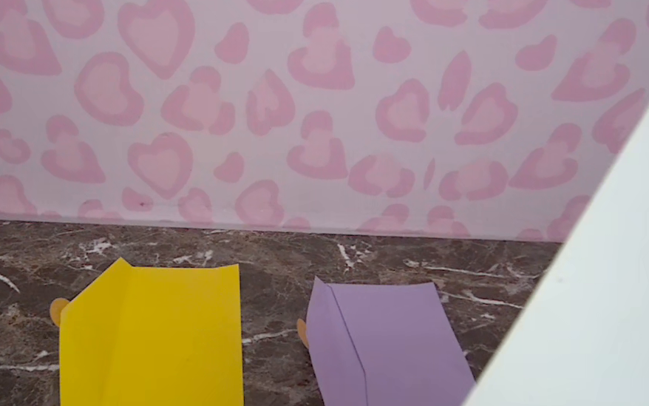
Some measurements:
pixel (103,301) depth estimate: 0.406 m
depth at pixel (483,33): 0.540 m
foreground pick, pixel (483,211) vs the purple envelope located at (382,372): The purple envelope located at (382,372)
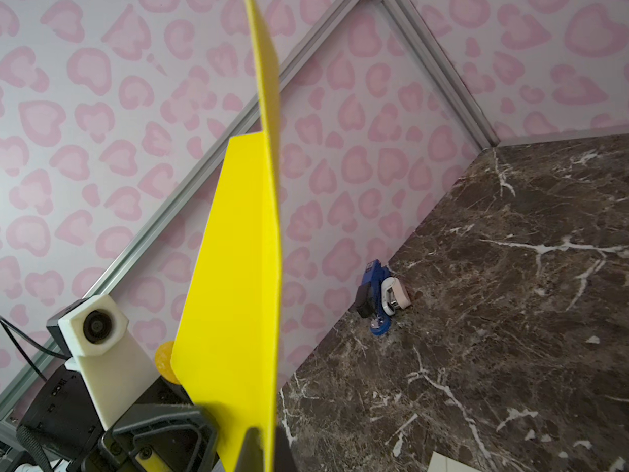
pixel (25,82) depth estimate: 0.509 m
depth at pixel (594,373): 0.373 m
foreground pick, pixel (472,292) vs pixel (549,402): Pixel (549,402)
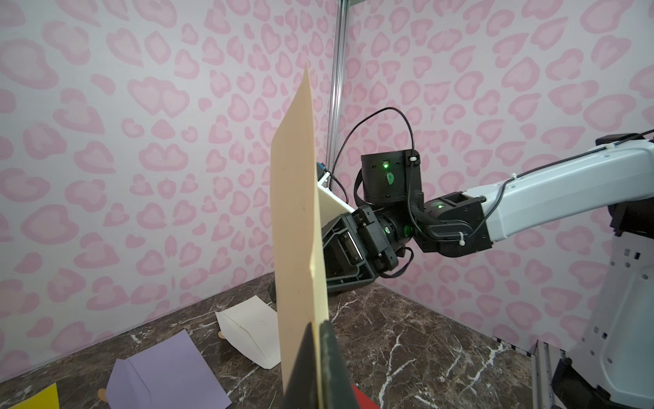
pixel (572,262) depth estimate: 0.555 m
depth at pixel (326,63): 0.863 m
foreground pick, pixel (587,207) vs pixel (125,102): Pixel (587,207)
